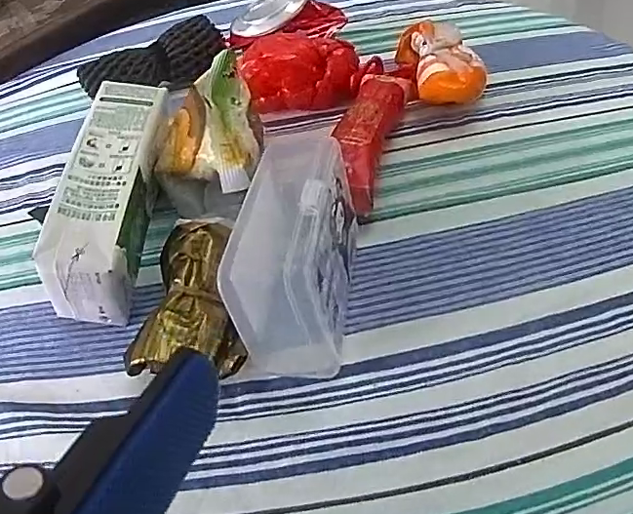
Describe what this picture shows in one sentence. A blue and black gripper reaches toward an assortment of crumpled wrappers, a carton, a clear plastic container and other small items.
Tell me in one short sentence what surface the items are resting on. They are on a striped cloth in blue, green and white.
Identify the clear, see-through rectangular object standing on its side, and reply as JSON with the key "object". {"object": "plastic container"}
How far is the spot at pixel (415, 402) to the gold wrapper at (190, 301)? 100 millimetres
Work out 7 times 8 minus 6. It equals 50.
